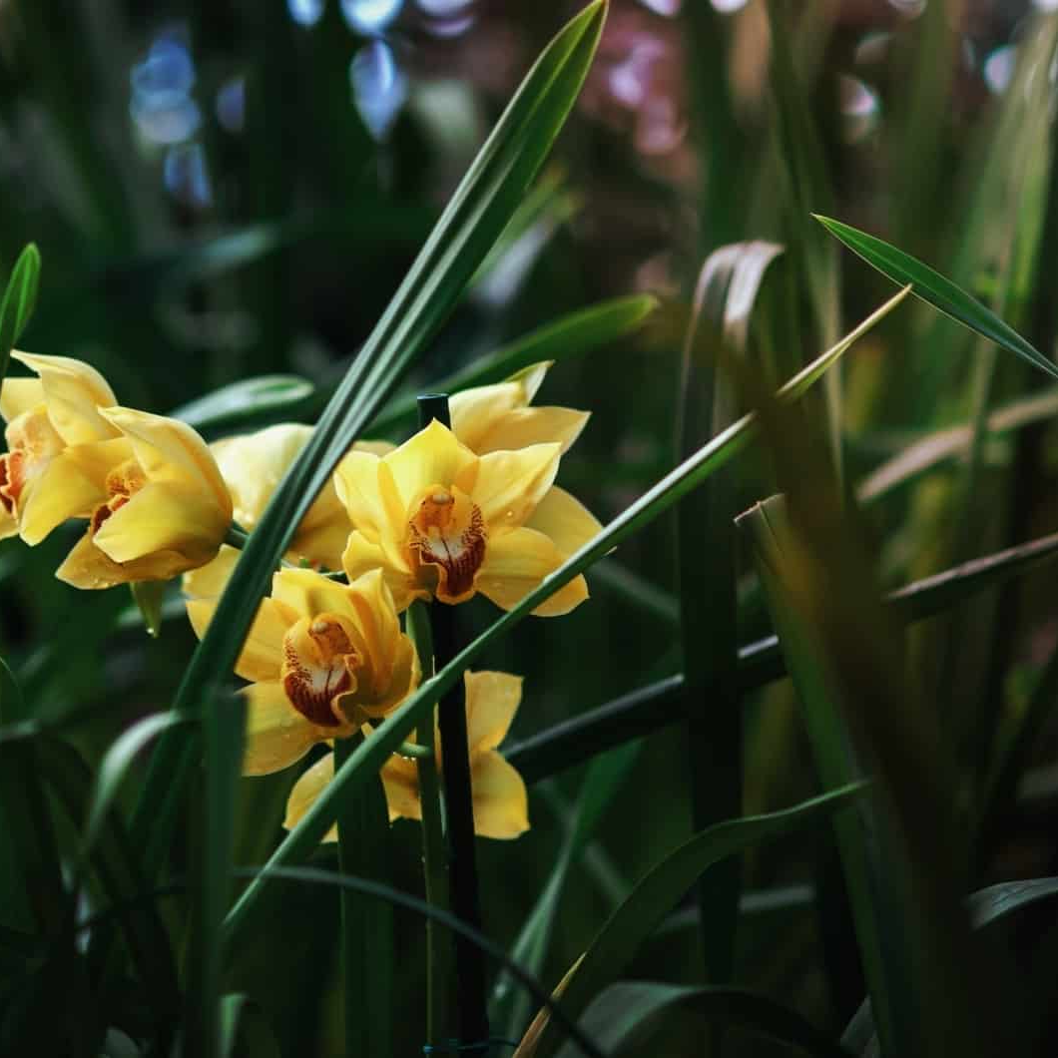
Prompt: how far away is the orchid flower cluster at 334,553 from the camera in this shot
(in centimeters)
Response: 49.1

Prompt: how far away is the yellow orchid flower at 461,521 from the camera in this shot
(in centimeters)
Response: 44.9

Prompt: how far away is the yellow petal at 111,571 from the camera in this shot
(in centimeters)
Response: 47.6

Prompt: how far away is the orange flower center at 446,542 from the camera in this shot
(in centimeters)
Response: 44.6

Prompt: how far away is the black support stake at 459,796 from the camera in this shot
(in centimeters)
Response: 45.9

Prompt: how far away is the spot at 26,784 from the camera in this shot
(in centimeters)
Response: 42.8

